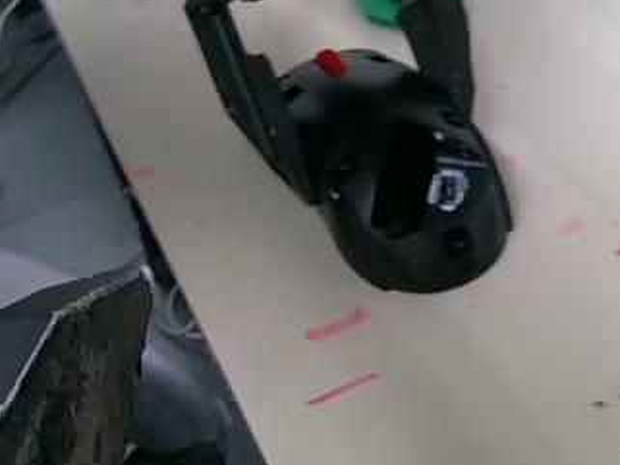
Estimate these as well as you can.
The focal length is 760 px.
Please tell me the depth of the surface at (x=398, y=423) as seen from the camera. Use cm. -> 20.7 cm
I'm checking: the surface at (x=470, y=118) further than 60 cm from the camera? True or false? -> false
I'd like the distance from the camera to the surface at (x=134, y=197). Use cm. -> 26.9 cm
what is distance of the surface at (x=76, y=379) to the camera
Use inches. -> 3.0 in
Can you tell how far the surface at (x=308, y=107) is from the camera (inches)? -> 10.0 in
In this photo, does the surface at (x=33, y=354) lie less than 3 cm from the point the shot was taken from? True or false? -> false
